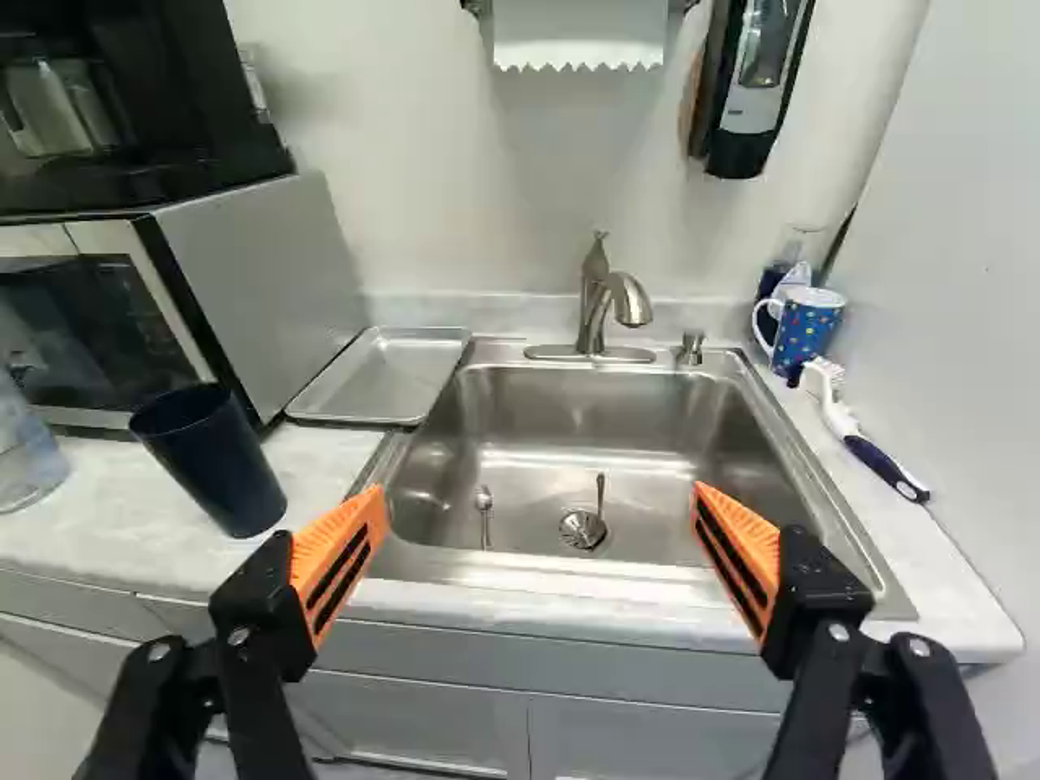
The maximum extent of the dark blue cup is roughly seven inches.
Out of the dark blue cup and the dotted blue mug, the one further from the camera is the dotted blue mug.
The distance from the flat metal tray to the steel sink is twenty-three inches.
